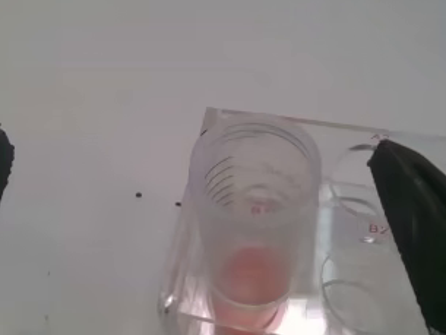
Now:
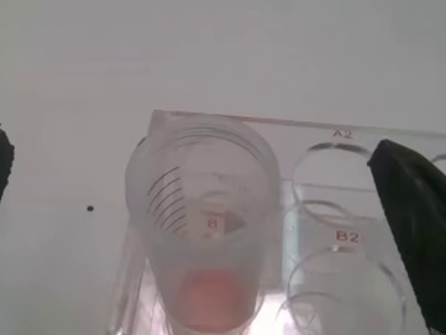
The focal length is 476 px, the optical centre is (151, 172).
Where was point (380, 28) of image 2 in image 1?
[425, 41]
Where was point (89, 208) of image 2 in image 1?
[138, 195]
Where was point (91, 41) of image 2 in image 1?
[145, 42]
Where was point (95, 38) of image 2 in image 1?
[149, 39]
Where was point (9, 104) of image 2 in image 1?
[68, 96]
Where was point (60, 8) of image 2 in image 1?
[118, 9]
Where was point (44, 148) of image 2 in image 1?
[99, 138]
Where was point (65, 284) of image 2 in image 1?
[113, 262]
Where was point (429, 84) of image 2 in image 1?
out of view
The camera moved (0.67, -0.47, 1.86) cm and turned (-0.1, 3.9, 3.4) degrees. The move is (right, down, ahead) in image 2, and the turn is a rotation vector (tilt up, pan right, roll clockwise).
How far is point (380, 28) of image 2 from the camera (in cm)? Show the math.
Match in image 1: (425, 41)
Lens distortion: small
With the camera's turn undone = (425, 41) rotated by (0.1, -3.9, -3.4) degrees = (376, 30)
Shift in x = 376 - 380 = -4 px, too small to triangulate
Estimated depth ≈ 26.6 cm
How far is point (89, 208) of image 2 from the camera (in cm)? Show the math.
Match in image 1: (138, 195)
Lens distortion: small
With the camera's turn undone = (138, 195) rotated by (0.1, -3.9, -3.4) degrees = (107, 196)
Shift in x = 107 - 89 = 18 px
Pixels from centre = 107 - 151 = -44 px
Depth = (focal length * move right - pixels from centre * move ahead) / shift = (476 * 0.67 - (-44) * 1.86) / 18 = (318.92 - (-81.84)) / 18 = 400.76 / 18 = 22.3 cm
